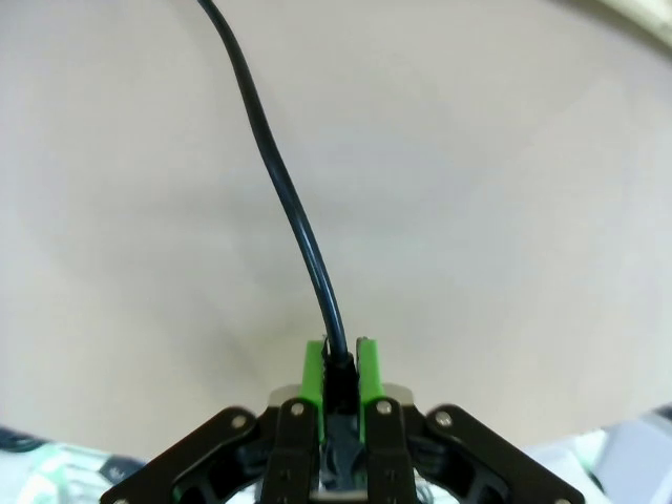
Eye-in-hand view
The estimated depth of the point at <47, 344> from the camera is 9 inches.
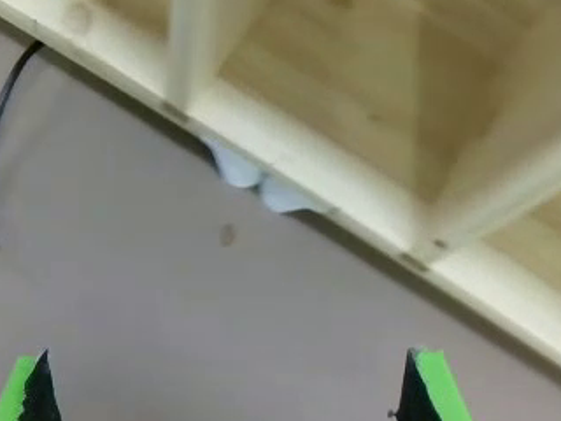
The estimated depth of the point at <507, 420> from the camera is 18 inches.
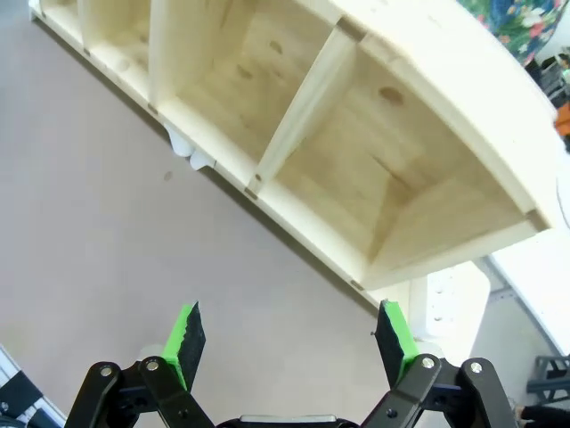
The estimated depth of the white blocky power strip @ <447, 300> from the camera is 17 inches.
